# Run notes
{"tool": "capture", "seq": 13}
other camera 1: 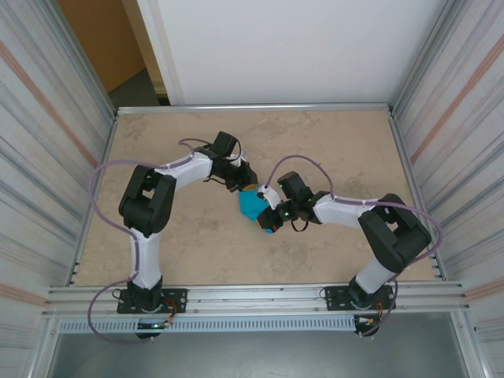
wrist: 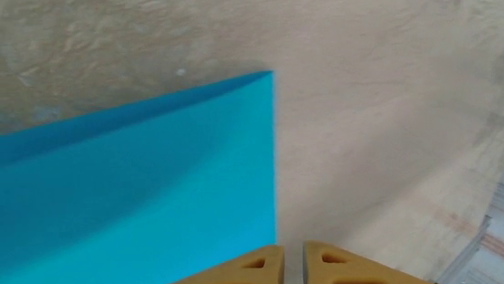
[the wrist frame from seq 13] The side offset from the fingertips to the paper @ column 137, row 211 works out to five centimetres to the left.
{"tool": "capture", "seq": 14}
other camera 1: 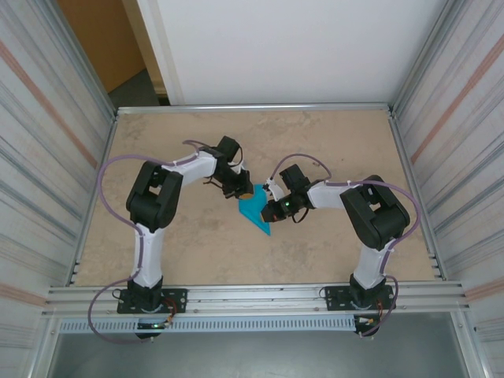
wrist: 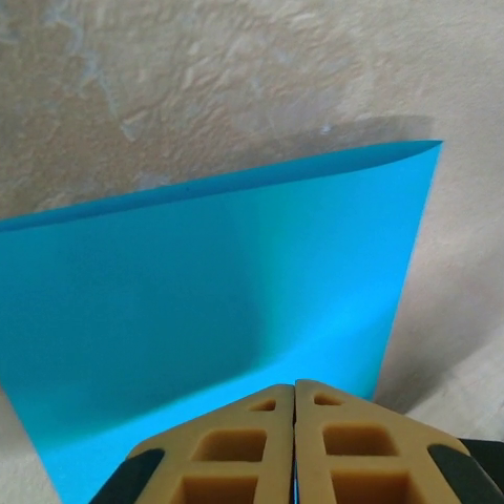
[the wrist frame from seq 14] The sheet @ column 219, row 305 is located three centimetres from the end effector's fingertips.
